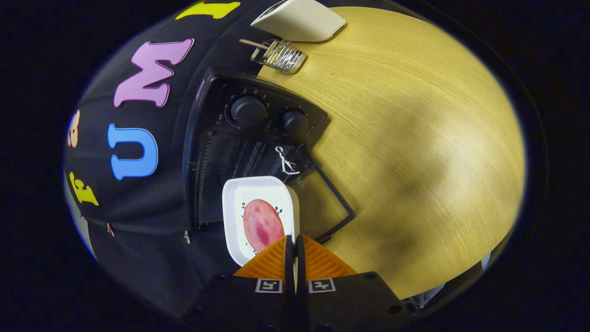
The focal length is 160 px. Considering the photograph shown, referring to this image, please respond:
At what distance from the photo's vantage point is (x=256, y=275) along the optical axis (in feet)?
0.238

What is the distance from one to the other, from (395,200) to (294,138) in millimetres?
174

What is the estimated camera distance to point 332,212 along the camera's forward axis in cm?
25.3

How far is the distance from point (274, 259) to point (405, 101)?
251 mm

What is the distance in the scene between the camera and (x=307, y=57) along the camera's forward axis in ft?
0.958

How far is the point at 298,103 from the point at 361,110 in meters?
0.100

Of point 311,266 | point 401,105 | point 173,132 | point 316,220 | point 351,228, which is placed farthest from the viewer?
point 173,132

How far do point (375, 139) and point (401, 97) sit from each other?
0.277 ft

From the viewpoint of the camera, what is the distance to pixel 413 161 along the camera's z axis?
0.527 ft

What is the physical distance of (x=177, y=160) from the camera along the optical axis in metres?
0.641

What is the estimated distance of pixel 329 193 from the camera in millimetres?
257

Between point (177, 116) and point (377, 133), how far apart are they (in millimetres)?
727

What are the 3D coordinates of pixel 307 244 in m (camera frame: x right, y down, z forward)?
(0.010, 0.075, 0.118)

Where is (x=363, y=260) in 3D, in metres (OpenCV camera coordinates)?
(0.114, 0.180, 0.204)

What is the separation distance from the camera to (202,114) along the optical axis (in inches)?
5.47

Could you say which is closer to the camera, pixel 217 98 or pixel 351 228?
pixel 217 98

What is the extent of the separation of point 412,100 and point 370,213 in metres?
0.196

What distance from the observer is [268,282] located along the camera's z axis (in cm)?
5.8

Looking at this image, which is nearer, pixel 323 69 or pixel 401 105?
pixel 401 105

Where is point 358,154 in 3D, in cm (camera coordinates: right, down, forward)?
(9.4, -2.0, 22.1)

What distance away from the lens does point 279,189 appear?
17.0 cm

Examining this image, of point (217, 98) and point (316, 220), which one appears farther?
point (316, 220)

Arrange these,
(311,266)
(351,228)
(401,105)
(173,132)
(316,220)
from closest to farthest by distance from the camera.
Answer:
(311,266)
(401,105)
(351,228)
(316,220)
(173,132)
